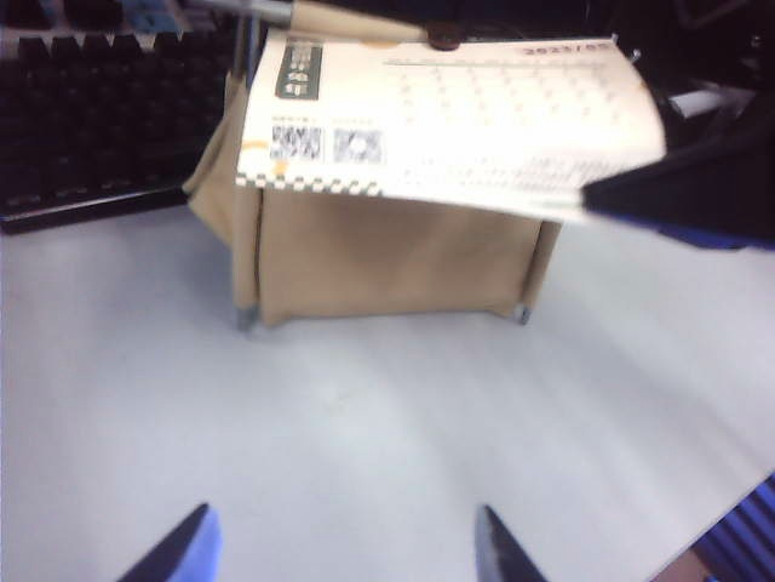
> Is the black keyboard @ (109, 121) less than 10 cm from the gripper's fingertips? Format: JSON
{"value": false}
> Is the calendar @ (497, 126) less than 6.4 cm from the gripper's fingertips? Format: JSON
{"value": false}
